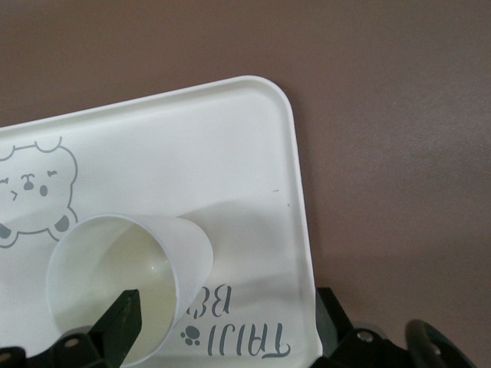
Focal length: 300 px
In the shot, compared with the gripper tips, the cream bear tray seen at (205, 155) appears higher.
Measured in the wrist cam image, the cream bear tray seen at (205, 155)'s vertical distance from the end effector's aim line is 7.5 cm up.
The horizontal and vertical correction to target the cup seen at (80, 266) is 8.1 cm to the left and 1.5 cm up.
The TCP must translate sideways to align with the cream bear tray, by 1.9 cm to the left.
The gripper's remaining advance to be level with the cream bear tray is 6.2 cm.
